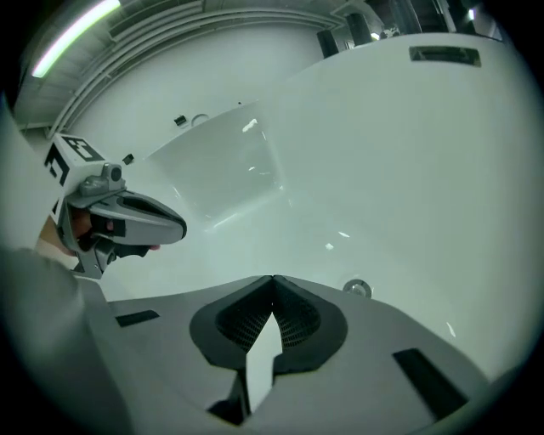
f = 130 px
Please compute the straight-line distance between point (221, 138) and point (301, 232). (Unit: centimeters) Around 54.9 cm, point to point.
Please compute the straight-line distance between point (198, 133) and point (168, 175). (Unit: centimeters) Around 24.1 cm, point to point.
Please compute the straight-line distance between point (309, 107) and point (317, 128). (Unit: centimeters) Around 6.7 cm, point to point.
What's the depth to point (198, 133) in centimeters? Roughly 49.5 cm.
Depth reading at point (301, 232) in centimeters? 47.7 cm or so.
